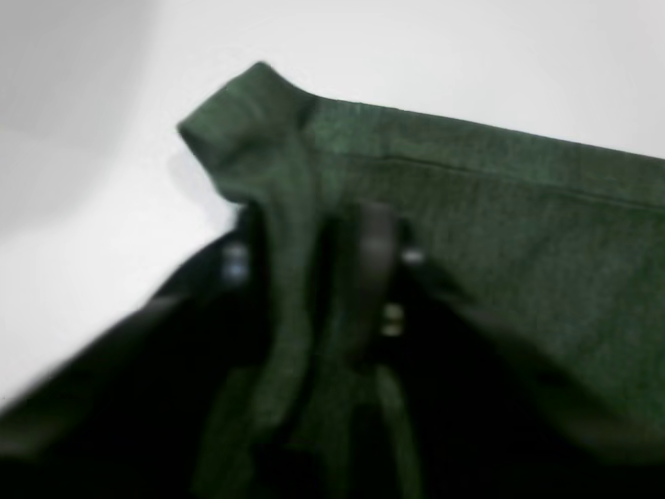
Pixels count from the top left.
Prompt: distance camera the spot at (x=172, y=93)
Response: I'd estimate 11.9 cm.

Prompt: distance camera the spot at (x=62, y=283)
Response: I'd estimate 9.7 cm.

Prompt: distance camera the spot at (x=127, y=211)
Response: I'd estimate 10.6 cm.

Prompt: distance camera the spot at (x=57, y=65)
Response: I'd estimate 11.7 cm.

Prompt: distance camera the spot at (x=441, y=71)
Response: I'd estimate 13.5 cm.

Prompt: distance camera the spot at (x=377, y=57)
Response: I'd estimate 13.3 cm.

